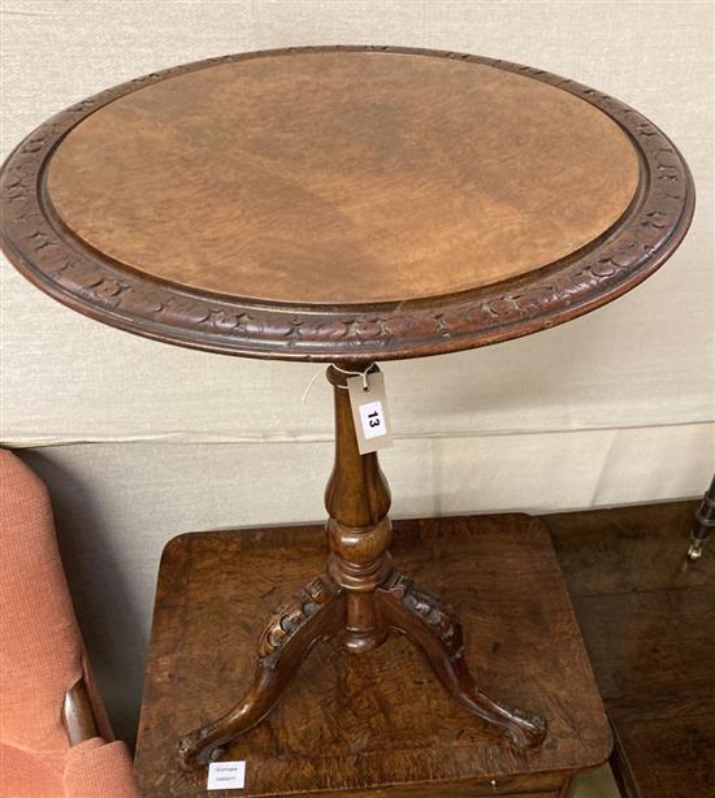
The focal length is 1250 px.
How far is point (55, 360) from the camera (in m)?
1.559
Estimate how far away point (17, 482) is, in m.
1.543
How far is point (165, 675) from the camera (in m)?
1.496
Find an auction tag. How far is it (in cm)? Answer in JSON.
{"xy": [369, 412], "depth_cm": 117.1}
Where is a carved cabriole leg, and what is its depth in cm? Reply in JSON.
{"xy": [272, 667], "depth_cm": 138.6}
